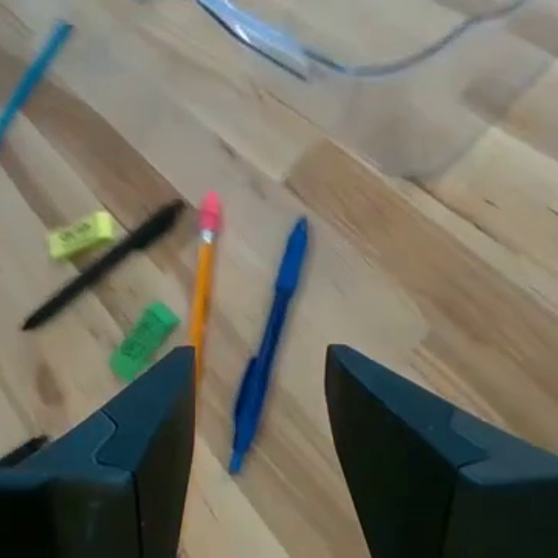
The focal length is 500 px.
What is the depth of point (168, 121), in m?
0.34
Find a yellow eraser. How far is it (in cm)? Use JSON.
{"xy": [81, 234], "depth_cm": 34.7}
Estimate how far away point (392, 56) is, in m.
0.28
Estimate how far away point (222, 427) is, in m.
0.27
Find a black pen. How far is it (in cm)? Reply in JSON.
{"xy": [101, 267], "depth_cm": 33.1}
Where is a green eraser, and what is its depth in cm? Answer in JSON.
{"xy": [143, 337], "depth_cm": 30.4}
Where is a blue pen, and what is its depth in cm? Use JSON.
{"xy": [265, 349], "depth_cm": 26.7}
